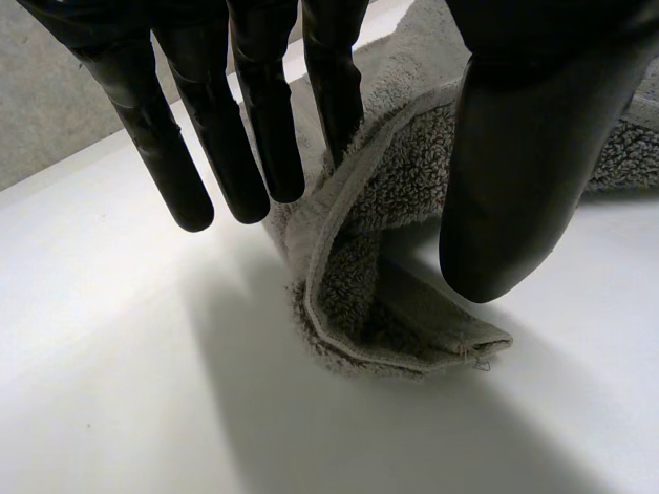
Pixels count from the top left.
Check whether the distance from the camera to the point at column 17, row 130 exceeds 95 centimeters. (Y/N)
N
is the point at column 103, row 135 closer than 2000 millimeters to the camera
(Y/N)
Y
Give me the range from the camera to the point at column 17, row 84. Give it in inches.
22.4 inches, roughly.
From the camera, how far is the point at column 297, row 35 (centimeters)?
Close to 70.2 centimeters.
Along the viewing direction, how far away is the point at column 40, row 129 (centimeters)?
About 60.0 centimeters from the camera.
